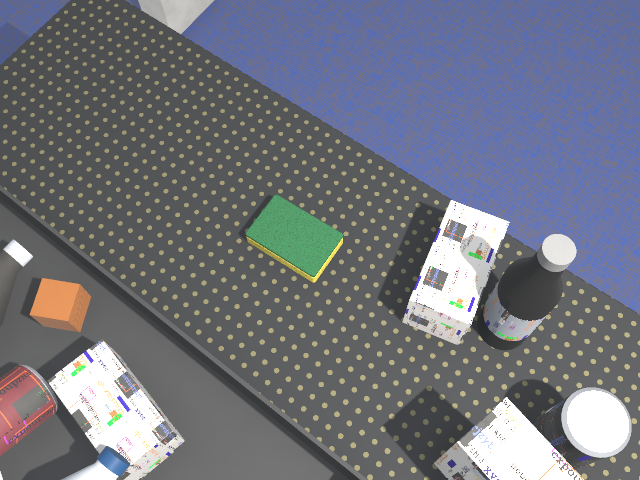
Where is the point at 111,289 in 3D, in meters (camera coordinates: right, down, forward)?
(-0.250, 0.059, 0.880)

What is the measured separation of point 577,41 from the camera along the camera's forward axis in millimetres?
2186

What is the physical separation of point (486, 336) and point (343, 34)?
5.102 ft

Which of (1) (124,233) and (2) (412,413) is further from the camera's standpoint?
(1) (124,233)

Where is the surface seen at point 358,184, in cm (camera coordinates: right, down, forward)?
(4.9, -7.1, 93.6)

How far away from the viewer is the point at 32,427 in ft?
2.537

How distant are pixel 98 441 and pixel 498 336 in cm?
43.7

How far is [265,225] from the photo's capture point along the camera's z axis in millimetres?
887

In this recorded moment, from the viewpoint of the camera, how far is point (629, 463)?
0.797m

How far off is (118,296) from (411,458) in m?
0.389

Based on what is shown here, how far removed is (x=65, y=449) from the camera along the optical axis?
806mm

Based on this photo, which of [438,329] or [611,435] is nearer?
[611,435]

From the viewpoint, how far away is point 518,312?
28.75 inches

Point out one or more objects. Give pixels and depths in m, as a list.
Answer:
- box (455, 272): 0.798 m

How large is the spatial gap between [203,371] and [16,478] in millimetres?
228

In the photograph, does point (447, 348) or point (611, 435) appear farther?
point (447, 348)

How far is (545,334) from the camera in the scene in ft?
2.805

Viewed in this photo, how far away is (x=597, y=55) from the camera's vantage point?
216.5 centimetres
